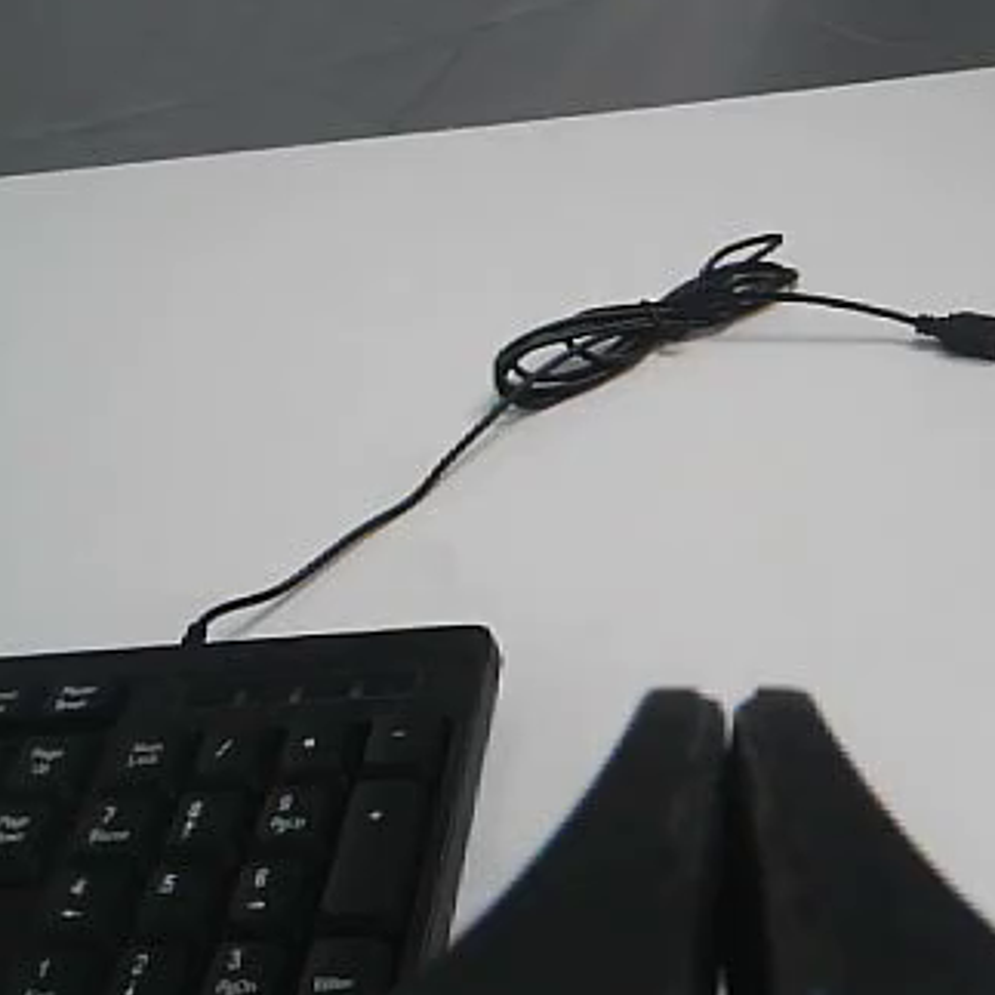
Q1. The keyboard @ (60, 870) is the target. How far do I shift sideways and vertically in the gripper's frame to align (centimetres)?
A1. 13.3 centimetres to the left; 11.8 centimetres down

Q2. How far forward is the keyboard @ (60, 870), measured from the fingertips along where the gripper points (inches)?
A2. 6.6 inches

